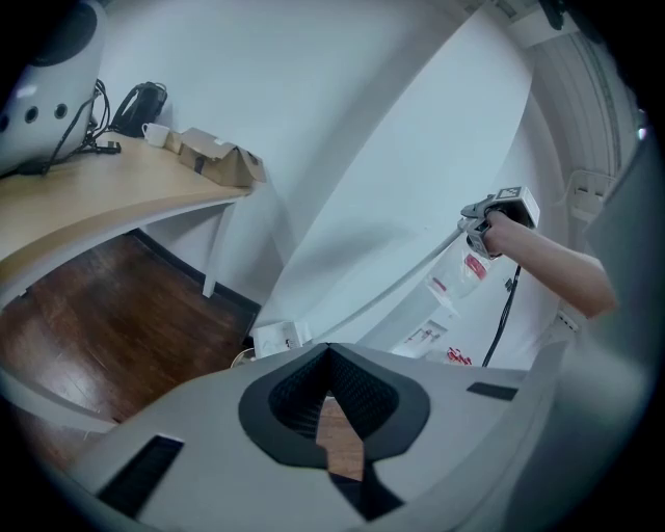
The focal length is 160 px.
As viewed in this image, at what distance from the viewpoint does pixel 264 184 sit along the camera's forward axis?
67.8 centimetres

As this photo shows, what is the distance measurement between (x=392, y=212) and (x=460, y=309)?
1232 mm

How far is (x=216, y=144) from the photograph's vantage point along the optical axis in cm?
38.7

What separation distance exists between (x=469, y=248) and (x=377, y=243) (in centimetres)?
56.2

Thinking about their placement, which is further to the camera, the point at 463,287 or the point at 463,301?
the point at 463,301

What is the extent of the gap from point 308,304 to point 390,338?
0.530 metres

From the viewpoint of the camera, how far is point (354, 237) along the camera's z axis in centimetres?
55.0

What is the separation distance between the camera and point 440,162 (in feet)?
1.432

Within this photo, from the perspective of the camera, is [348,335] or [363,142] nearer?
[363,142]

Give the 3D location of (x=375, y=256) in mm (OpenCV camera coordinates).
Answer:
(178, -16, 584)

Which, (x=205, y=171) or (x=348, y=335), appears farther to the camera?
(x=348, y=335)

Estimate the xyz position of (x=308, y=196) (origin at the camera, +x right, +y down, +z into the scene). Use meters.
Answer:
(-0.100, -0.303, 0.712)

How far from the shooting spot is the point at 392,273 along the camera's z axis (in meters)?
0.621

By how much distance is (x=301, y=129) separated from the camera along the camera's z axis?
577mm

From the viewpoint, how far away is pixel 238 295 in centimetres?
93.9

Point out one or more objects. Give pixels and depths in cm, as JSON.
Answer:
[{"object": "wall", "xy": [417, 167], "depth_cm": 44.8}]

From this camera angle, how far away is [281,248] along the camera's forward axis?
821 mm

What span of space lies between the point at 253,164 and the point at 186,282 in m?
0.898
